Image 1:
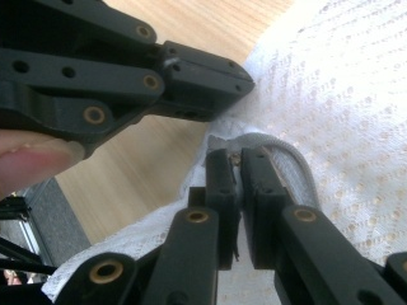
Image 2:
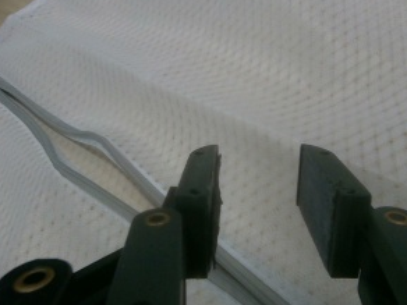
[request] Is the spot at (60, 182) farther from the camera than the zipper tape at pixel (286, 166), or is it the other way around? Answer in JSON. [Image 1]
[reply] {"value": "spot at (60, 182)"}
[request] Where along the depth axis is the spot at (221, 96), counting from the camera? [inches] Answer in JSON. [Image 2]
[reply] {"value_in": 7.5}
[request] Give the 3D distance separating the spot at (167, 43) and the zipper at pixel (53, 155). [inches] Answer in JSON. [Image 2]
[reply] {"value_in": 4.4}
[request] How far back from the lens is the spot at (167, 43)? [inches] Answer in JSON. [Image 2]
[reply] {"value_in": 8.7}
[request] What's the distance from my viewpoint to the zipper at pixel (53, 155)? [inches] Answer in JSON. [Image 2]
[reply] {"value_in": 8.7}
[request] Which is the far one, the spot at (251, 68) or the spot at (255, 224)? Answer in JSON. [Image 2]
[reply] {"value": "spot at (251, 68)"}
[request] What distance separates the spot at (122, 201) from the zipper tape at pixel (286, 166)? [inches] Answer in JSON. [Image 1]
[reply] {"value_in": 3.6}
